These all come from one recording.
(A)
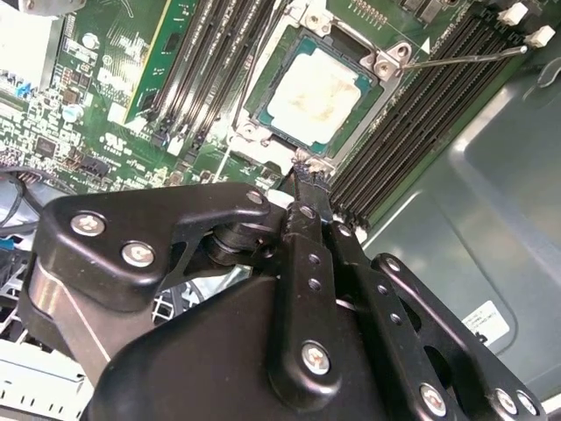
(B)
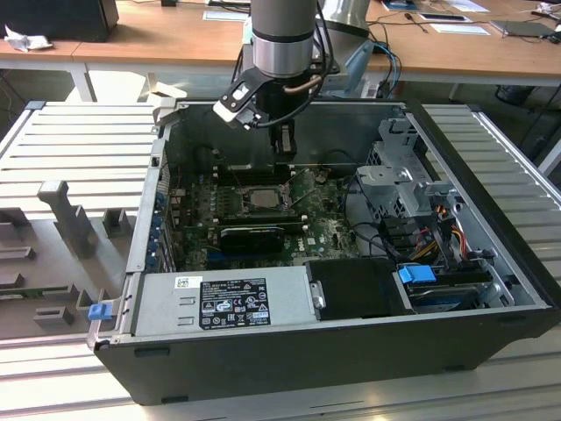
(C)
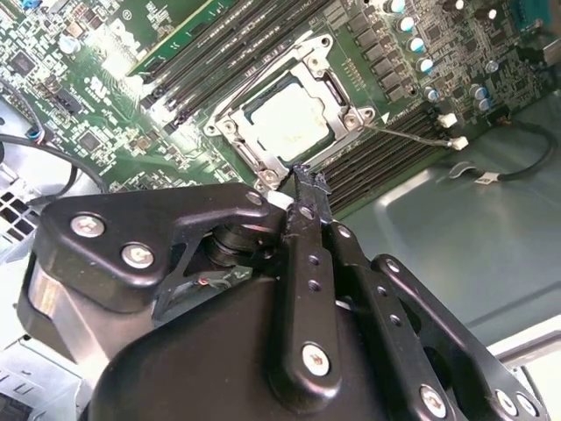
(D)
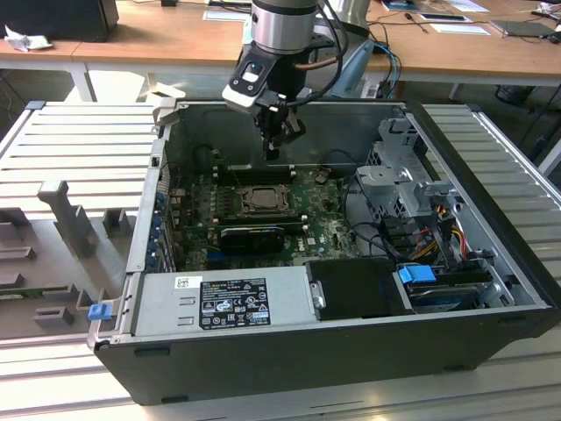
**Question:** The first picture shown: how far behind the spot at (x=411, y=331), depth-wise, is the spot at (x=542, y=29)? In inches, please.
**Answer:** 3.4

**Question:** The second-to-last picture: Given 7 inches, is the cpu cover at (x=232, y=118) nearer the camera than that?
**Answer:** no

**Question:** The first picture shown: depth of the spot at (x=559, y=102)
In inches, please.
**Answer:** 6.7

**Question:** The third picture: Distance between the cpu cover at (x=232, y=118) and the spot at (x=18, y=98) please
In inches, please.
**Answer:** 5.6

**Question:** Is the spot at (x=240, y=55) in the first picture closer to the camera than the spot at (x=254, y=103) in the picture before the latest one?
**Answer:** yes

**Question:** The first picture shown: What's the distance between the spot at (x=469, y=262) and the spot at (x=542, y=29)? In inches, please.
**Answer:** 4.7

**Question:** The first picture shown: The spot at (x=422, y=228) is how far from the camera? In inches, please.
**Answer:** 8.4

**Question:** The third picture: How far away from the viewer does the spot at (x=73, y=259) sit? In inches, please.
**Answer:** 2.5

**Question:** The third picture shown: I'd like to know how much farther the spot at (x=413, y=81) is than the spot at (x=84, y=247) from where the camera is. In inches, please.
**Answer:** 6.5

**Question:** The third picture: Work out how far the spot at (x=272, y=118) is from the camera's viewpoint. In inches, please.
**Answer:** 9.1

